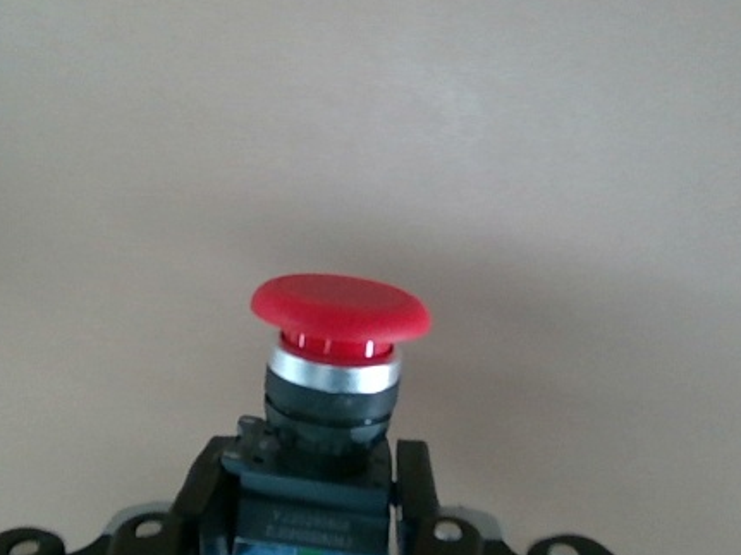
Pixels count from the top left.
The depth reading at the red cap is 6 inches.
